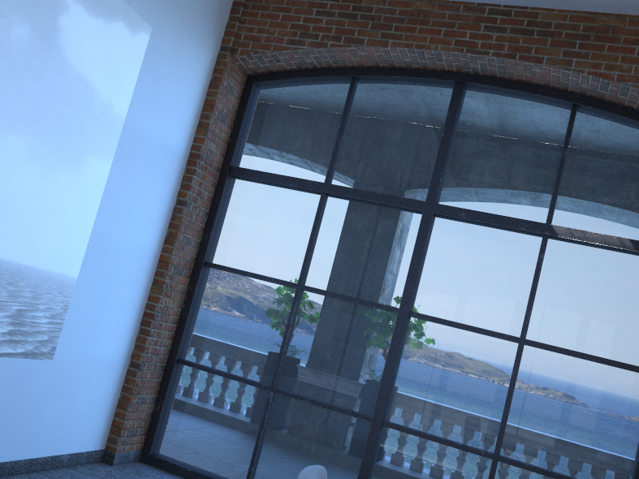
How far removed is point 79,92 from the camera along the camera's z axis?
438 centimetres

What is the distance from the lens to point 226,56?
19.1 feet

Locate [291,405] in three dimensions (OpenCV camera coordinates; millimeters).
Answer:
(-216, 1293, 5598)

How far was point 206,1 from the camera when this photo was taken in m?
5.54

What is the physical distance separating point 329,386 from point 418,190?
1.67 meters

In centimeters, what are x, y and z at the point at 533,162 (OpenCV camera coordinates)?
(159, -57, 545)

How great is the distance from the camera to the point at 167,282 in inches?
222

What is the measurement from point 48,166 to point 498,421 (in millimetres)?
3484

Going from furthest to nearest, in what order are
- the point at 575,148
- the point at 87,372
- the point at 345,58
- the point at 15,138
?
the point at 345,58 → the point at 575,148 → the point at 87,372 → the point at 15,138

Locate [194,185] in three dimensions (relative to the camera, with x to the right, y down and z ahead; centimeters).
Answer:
(-100, -43, 572)

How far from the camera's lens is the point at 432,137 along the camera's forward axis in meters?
5.71

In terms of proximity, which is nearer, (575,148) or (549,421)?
(549,421)

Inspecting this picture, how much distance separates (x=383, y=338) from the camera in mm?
5501

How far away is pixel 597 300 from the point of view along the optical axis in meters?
5.13

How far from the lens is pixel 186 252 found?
19.1 ft

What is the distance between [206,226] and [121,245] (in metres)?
1.03

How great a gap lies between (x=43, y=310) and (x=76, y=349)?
51cm

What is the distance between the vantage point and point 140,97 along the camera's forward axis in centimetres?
497

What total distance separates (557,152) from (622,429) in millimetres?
2002

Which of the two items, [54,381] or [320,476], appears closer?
[320,476]

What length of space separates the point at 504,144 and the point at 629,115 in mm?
870

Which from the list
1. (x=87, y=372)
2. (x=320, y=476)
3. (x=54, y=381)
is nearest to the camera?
(x=320, y=476)

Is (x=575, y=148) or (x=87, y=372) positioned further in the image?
(x=575, y=148)
